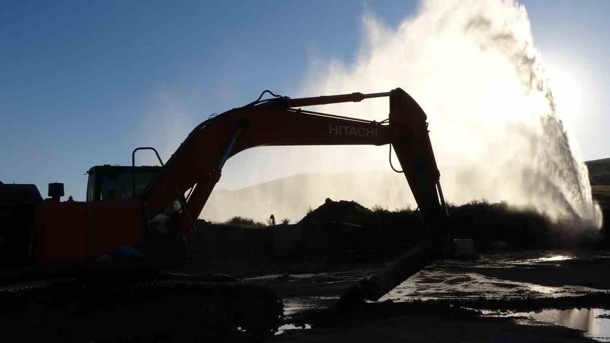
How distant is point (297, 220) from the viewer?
3880cm

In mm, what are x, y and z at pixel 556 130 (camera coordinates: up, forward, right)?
(1810, 29362, 11158)

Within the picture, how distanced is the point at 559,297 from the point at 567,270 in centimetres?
675

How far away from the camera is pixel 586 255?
2459 cm

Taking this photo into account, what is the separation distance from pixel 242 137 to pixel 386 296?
18.8 feet

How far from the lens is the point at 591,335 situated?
29.9 ft

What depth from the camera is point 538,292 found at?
14762 millimetres

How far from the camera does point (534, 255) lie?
2557 cm

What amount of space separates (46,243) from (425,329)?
546cm

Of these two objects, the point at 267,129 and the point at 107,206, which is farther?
the point at 267,129

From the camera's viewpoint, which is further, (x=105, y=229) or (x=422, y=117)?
(x=422, y=117)

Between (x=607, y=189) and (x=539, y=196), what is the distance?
3205cm

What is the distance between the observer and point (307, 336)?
9.89m

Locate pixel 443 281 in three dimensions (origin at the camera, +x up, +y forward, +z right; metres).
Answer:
(-2.95, 17.84, 3.73)

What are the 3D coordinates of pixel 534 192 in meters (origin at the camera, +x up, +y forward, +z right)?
(-0.96, 30.37, 10.52)

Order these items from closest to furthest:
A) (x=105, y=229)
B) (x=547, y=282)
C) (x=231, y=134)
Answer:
(x=105, y=229), (x=231, y=134), (x=547, y=282)

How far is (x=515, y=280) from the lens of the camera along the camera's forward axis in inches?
697

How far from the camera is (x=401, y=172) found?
12431mm

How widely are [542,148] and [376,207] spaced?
872cm

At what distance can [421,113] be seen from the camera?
41.2 ft

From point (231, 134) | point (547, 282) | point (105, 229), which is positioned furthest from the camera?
point (547, 282)

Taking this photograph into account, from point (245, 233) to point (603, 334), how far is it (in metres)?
22.7

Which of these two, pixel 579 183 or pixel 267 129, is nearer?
pixel 267 129
